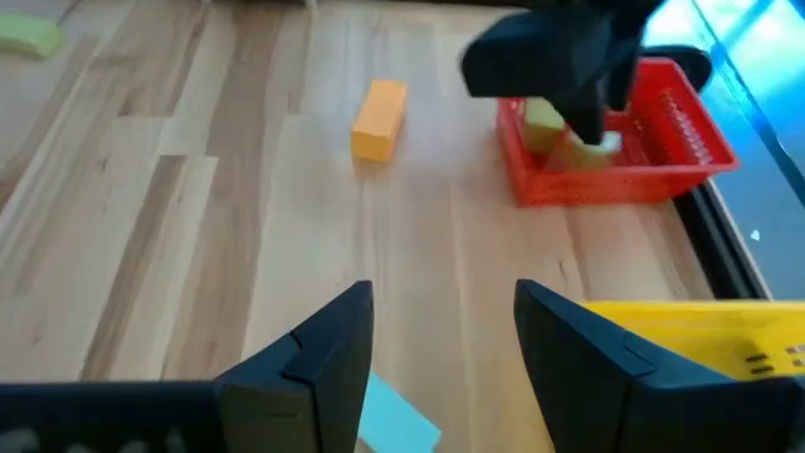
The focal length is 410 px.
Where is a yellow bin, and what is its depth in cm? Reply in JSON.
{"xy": [705, 334], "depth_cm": 25.1}
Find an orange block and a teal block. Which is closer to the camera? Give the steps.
Orange block: at (381, 116), depth: about 30.6 cm
Teal block: at (396, 422), depth: about 21.6 cm
Compare the depths: 21.6 < 30.6
Closer to the camera: teal block
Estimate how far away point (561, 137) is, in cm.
31.1
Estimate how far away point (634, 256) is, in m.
0.299
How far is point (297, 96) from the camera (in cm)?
34.9
